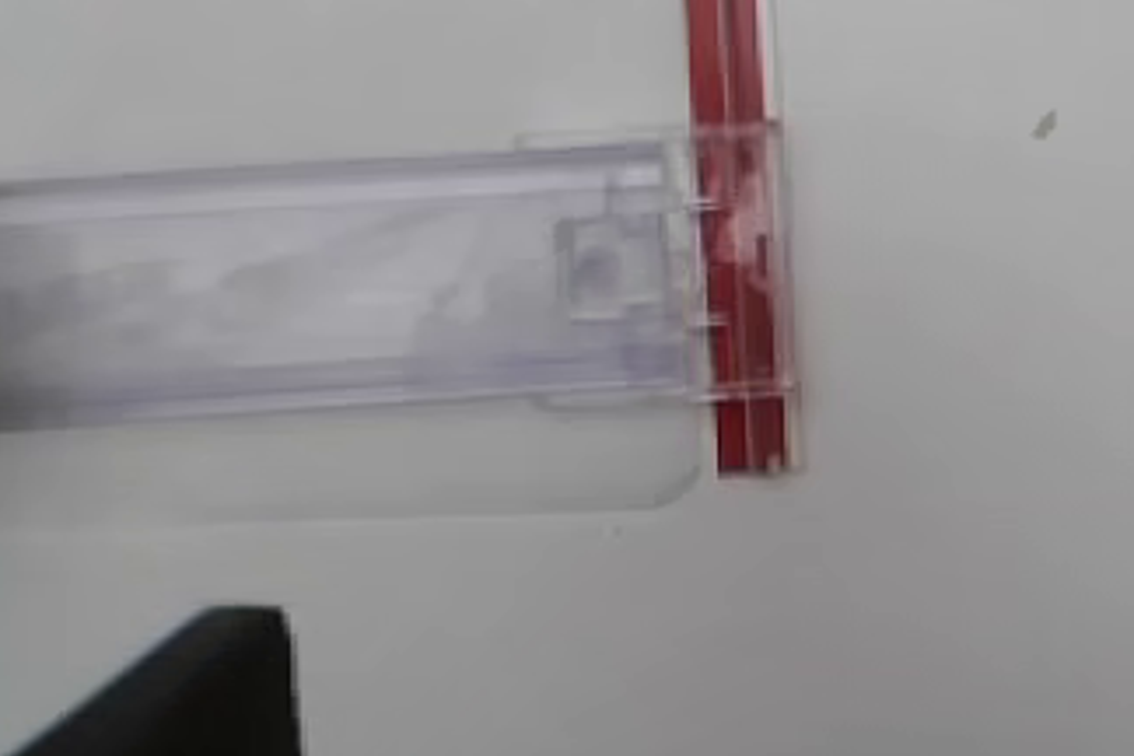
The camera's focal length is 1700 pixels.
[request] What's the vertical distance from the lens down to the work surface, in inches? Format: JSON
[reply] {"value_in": 9.5}
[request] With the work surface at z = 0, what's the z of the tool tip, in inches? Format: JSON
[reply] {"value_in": 5.0}
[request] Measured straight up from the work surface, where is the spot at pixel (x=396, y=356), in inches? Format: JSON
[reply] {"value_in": 0.0}
